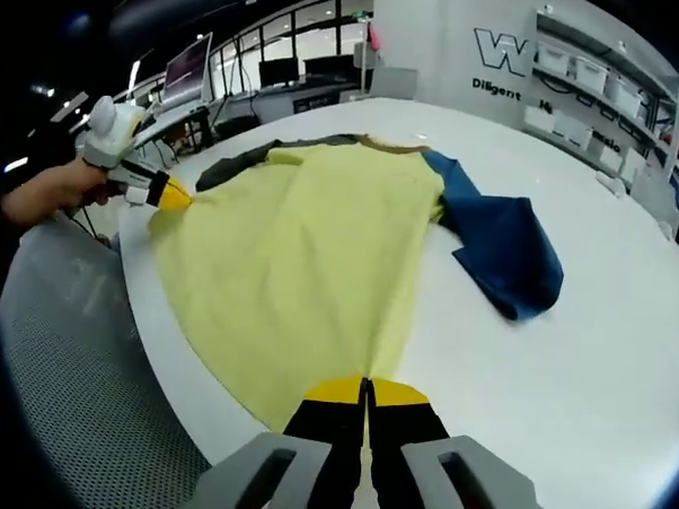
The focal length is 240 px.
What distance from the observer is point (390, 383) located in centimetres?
8.8

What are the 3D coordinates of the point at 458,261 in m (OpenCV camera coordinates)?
(0.103, 0.005, 0.189)

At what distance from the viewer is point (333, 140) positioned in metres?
0.41

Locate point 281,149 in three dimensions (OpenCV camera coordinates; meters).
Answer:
(-0.100, -0.177, 0.367)

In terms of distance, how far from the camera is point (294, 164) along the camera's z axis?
348 mm

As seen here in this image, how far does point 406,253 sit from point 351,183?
13.9cm

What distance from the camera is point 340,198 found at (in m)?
0.26

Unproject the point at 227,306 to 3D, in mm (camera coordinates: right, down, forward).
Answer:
(-88, 39, 168)

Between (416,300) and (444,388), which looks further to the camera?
(416,300)

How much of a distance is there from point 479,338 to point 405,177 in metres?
0.22

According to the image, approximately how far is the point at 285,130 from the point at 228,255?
46.9cm

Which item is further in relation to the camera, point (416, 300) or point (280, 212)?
point (280, 212)

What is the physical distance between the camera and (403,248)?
0.624 feet

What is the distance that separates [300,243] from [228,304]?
8.4 centimetres

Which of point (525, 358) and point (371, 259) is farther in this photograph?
point (371, 259)

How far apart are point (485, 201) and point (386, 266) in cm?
10.8

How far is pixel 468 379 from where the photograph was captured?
0.380ft

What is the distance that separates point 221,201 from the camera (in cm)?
28.4

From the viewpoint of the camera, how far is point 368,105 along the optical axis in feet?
2.58

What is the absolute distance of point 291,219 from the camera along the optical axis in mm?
242

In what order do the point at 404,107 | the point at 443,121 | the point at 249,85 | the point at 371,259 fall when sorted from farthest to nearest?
the point at 249,85, the point at 404,107, the point at 443,121, the point at 371,259

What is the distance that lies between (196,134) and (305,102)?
2.77m

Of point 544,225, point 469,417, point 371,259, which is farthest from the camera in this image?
point 544,225
